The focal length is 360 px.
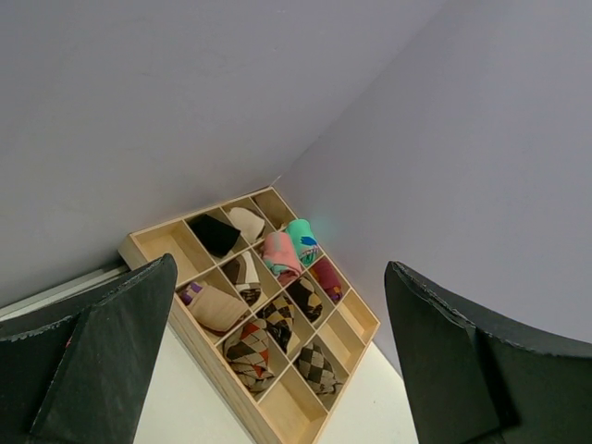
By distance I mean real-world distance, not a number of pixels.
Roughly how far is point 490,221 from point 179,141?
2.031 feet

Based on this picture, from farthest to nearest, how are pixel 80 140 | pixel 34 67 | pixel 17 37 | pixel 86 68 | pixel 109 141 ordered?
1. pixel 109 141
2. pixel 80 140
3. pixel 86 68
4. pixel 34 67
5. pixel 17 37

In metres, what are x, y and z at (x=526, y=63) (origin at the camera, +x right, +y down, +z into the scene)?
(0.412, -0.285, 0.634)

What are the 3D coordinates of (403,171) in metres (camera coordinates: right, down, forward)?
(0.238, -0.115, 0.788)

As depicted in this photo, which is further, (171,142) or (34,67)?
(171,142)

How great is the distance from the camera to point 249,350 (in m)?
0.58

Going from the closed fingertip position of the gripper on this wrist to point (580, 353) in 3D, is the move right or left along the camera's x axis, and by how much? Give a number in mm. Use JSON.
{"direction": "right", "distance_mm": 49}

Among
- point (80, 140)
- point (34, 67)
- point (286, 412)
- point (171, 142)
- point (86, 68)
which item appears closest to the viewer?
point (34, 67)

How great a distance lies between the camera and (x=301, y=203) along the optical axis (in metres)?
0.93

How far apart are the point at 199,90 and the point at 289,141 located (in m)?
0.36

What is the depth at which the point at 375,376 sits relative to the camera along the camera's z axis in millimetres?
846

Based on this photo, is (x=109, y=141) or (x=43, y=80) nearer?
(x=43, y=80)

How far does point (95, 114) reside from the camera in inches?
12.21

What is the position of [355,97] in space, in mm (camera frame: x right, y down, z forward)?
(132, -275, 782)

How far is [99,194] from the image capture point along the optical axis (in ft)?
1.38

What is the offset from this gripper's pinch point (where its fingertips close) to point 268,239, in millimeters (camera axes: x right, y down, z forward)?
(-50, 14, 630)

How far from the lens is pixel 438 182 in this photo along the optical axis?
0.76m

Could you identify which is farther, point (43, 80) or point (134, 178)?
point (134, 178)

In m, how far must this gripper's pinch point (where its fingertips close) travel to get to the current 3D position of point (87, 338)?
0.08

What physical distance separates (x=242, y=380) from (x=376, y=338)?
0.45 meters

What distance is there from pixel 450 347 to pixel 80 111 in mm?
324

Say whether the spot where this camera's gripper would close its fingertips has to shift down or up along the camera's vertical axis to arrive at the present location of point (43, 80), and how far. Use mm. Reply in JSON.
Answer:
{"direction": "up", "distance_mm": 118}

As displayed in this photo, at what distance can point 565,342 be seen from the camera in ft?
0.23

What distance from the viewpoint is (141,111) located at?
0.35m

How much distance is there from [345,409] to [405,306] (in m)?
0.69

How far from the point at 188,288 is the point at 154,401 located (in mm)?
172

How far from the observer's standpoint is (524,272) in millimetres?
726
